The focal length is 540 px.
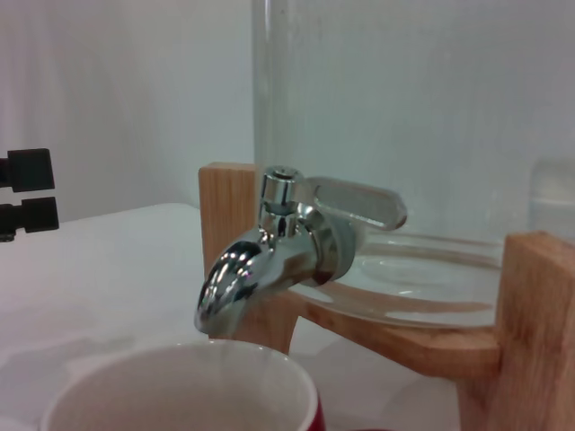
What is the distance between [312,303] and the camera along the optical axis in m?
0.23

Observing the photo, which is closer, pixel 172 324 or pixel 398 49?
pixel 398 49

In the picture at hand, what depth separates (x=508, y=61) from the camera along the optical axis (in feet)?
0.62

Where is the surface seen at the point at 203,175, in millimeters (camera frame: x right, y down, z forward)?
(-46, -22, 277)

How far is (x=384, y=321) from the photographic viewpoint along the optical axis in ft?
0.68

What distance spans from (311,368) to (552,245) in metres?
0.22

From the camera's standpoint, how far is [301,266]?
0.20m

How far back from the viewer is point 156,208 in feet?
2.31

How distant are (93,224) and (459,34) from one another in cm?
54.4

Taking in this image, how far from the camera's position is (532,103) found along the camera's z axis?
196 mm

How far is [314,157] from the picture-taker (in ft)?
0.66

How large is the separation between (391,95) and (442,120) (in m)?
0.02

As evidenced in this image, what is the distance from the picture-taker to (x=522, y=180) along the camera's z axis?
205mm

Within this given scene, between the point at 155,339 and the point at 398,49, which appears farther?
the point at 155,339

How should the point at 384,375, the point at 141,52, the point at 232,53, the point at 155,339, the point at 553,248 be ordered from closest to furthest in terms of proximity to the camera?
1. the point at 553,248
2. the point at 384,375
3. the point at 155,339
4. the point at 232,53
5. the point at 141,52

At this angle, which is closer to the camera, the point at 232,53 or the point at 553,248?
the point at 553,248

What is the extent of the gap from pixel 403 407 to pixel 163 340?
6.86 inches

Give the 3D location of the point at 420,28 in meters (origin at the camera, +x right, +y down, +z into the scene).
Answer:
(0.041, -0.062, 0.178)

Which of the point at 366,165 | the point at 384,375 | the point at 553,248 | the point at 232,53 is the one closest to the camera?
the point at 553,248

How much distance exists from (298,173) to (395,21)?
59mm

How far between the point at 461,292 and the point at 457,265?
0.01m

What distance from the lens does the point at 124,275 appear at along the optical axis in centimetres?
50.1

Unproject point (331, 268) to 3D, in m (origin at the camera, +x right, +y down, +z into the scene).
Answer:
(0.014, 0.019, 0.202)
